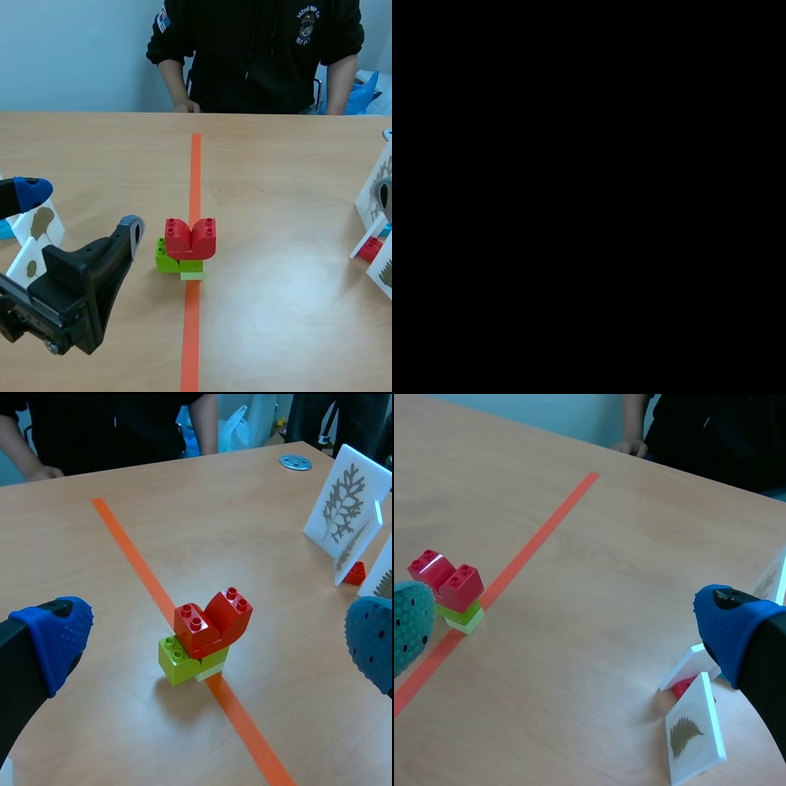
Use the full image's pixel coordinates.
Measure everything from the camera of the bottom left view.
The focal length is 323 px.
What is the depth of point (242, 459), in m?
0.694
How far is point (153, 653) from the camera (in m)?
0.352
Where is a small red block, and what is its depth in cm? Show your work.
Location: (353, 573)
Opposite edges: (350, 584), (364, 565)
Span in the image = √((364 − 350)² + (584 − 565)²) = 24 px
True span ≈ 3.3 cm
Depth = focal length × true span / span in the image = 323 × 3.3 / 24 = 44.4 cm
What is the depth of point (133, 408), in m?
0.756
